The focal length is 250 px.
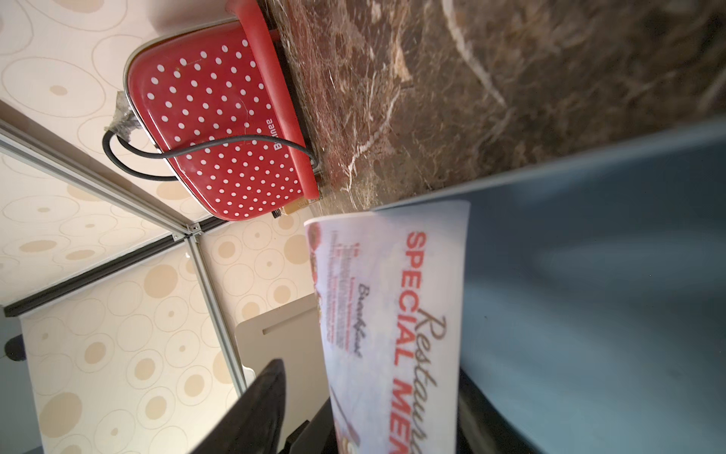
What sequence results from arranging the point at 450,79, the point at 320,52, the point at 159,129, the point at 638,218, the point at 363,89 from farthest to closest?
the point at 159,129, the point at 320,52, the point at 363,89, the point at 450,79, the point at 638,218

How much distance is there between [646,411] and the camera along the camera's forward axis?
0.258ft

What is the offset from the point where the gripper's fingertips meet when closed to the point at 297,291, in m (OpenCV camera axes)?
(-0.229, 0.168, 0.809)

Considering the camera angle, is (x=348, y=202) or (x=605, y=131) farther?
(x=348, y=202)

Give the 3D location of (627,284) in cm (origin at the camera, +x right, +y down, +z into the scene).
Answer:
(7.3, 1.5, 7.0)

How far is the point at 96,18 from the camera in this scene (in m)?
0.352

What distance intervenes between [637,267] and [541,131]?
0.042m

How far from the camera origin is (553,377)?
0.110 metres

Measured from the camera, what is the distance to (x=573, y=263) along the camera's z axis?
0.082m

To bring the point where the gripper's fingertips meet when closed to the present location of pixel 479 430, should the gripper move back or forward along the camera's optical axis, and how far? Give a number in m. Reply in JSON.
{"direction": "back", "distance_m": 0.035}

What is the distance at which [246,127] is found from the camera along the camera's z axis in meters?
0.348

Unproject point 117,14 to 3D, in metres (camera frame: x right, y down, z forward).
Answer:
(-0.346, -0.278, 0.359)

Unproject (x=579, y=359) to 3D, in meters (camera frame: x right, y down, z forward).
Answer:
(0.081, 0.047, 0.094)

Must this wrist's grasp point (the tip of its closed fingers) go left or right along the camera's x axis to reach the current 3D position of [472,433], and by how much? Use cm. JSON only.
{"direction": "right", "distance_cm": 2.6}

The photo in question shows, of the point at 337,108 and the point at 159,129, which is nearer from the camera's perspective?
the point at 337,108

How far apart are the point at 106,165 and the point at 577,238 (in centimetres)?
77.8

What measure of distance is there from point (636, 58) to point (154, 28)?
0.565 m

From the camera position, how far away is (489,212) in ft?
0.353

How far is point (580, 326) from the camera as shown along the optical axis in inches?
3.49

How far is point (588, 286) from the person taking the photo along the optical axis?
0.080 meters

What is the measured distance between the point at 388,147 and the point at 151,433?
105.7 centimetres

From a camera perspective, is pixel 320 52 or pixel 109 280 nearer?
pixel 320 52

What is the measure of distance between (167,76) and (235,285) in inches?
28.60

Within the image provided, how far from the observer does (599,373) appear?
0.089m

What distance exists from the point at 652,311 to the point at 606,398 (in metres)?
0.044

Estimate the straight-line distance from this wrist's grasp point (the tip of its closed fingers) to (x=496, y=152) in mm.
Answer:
91

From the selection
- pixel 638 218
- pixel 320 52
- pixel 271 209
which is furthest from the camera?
pixel 271 209
